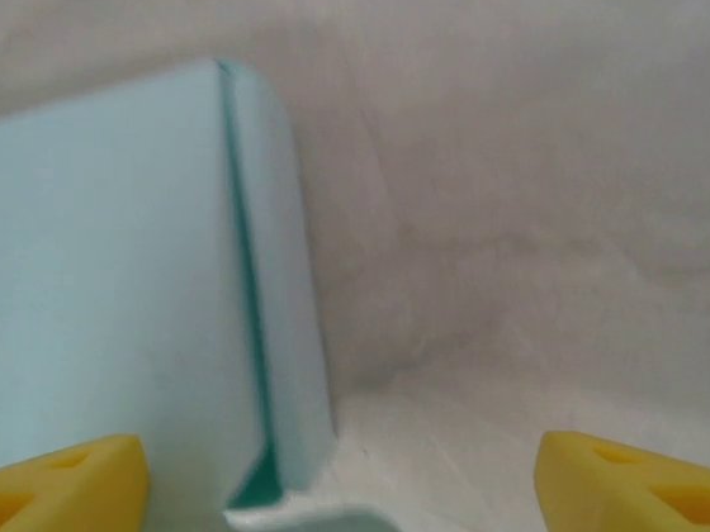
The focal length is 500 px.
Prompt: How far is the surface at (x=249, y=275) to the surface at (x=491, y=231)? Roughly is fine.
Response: 7 cm

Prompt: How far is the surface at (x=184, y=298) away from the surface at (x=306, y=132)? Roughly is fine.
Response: 7 cm

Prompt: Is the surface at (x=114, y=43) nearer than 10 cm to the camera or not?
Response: Nope

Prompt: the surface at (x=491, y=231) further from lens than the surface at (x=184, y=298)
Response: Yep

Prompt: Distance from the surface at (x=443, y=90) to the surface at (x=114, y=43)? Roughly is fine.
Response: 12 cm

